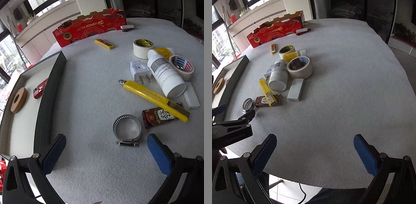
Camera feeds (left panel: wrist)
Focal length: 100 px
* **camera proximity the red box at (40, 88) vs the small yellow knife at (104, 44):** red box
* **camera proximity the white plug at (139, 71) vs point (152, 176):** point (152, 176)
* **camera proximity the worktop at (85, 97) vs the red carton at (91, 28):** worktop
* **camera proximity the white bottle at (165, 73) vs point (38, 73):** white bottle at (165, 73)
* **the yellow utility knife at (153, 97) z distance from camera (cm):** 12
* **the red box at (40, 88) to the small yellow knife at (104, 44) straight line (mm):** 204
